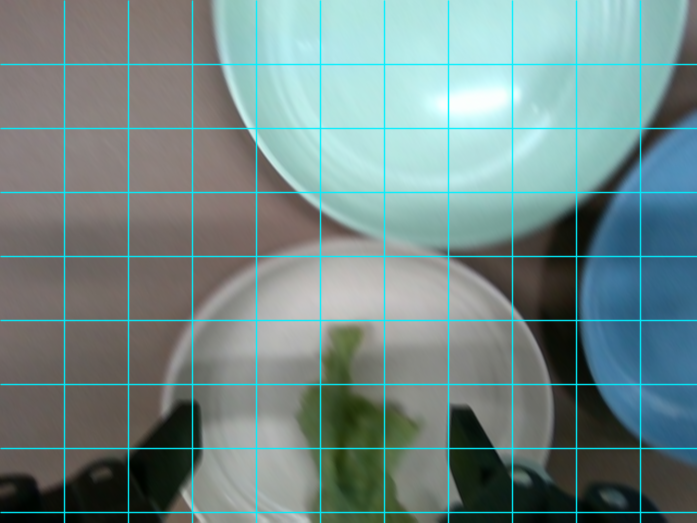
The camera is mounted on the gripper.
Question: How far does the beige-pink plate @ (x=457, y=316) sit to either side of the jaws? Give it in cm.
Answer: right: 6.4 cm

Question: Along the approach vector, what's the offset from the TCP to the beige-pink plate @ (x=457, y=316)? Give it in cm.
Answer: about 5.4 cm

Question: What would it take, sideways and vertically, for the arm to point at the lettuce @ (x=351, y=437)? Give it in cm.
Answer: right: 1.0 cm / down: 2.4 cm

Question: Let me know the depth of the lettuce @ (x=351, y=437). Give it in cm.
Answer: about 20.5 cm

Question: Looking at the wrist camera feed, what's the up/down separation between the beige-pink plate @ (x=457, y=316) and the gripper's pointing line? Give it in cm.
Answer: up: 3.2 cm

